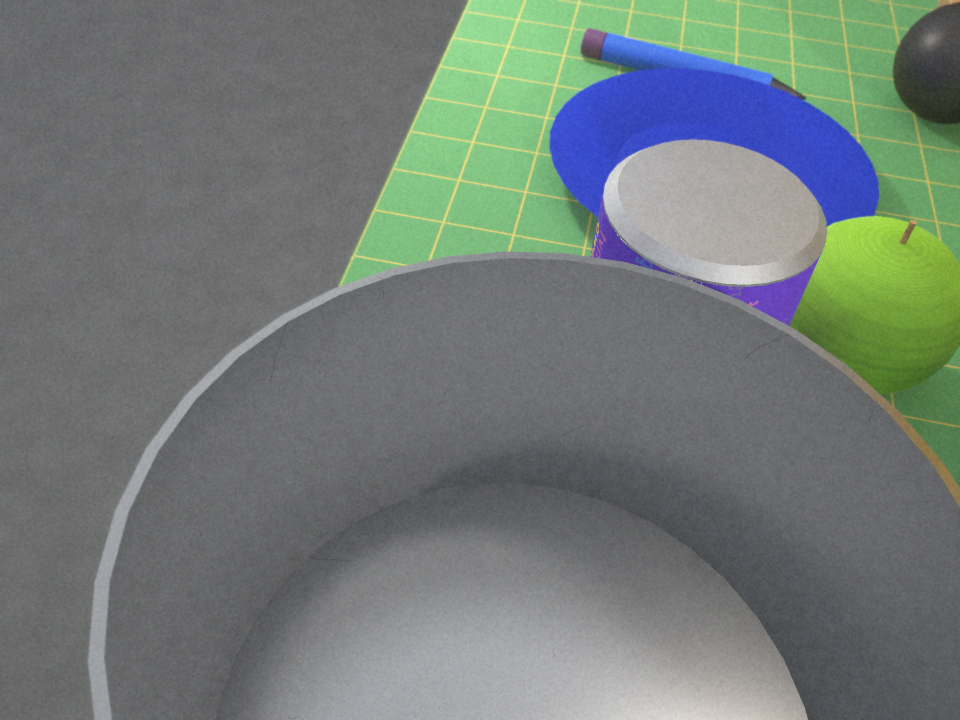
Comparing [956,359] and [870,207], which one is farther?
[870,207]

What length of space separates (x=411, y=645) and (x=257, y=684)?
50 mm

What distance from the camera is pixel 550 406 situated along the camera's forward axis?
31.5 cm

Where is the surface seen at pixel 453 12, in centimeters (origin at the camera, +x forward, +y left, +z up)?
(243.0, 7.0, 92.1)

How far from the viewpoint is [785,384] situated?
26.3 centimetres

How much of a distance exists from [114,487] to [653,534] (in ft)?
4.014

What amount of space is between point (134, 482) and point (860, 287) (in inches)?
10.66

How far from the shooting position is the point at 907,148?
1.721ft

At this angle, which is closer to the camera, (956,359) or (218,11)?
(956,359)

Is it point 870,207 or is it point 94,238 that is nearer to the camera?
point 870,207

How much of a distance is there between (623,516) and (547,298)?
10.4cm

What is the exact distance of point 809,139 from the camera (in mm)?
504

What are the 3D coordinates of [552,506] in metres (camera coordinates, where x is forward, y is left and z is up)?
(0.343, -0.027, -0.055)

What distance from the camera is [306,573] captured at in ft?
1.044

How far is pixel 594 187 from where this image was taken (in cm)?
46.2

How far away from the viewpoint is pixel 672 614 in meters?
0.316

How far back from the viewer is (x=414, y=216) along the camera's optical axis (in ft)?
1.500
